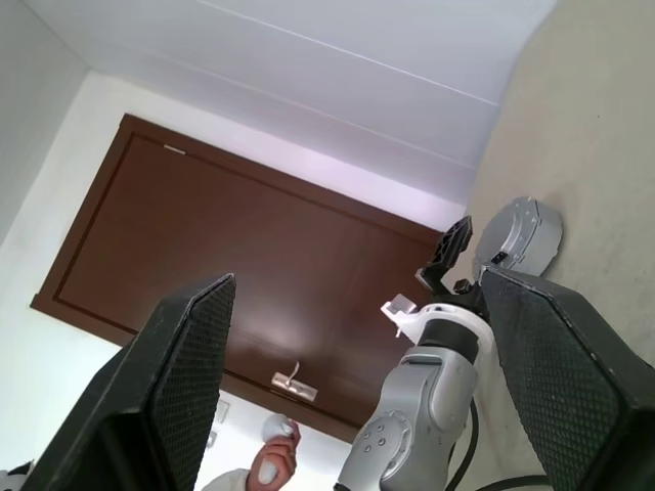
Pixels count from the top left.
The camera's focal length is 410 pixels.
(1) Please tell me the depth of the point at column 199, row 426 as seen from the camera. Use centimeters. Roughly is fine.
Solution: It's about 8 cm away.
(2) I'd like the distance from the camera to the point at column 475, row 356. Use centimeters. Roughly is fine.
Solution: Close to 30 cm.
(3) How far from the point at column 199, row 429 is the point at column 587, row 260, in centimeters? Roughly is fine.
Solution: Straight line: 33 cm.
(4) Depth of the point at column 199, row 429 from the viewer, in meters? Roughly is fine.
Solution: Depth: 0.08 m.
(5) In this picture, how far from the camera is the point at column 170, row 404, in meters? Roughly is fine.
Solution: It's about 0.06 m away.
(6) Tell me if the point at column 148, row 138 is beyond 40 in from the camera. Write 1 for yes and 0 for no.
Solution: 1
